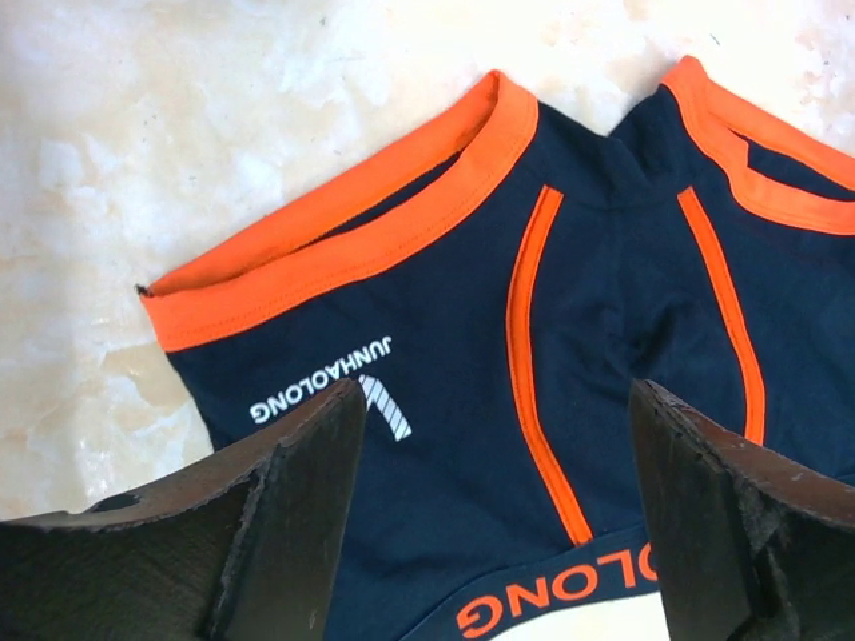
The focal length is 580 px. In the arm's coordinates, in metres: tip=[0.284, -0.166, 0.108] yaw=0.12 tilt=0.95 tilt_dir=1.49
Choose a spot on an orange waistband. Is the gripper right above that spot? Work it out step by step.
Orange waistband: pixel (270, 267)
Spot straight below the gripper: (435, 380)
Error right in the picture ≈ -0.062 m
Error up in the picture ≈ 0.042 m
Picture right, in the arm's axes = (cos(yaw), sin(yaw)) = (cos(0.12), sin(0.12)) = (0.993, 0.120)
Picture up, in the arm's axes = (-sin(yaw), cos(yaw)) = (-0.120, 0.993)
Move = error right × picture right + error up × picture up = -0.062 × (0.993, 0.120) + 0.042 × (-0.120, 0.993) = (-0.067, 0.034) m
Target = tip + move = (0.284, -0.166) + (-0.067, 0.034) = (0.217, -0.132) m
Distance to move = √((-0.067)² + 0.034²) = 0.075 m
Lined up (within 0.02 m)? 0.075 ≥ 0.02, so no
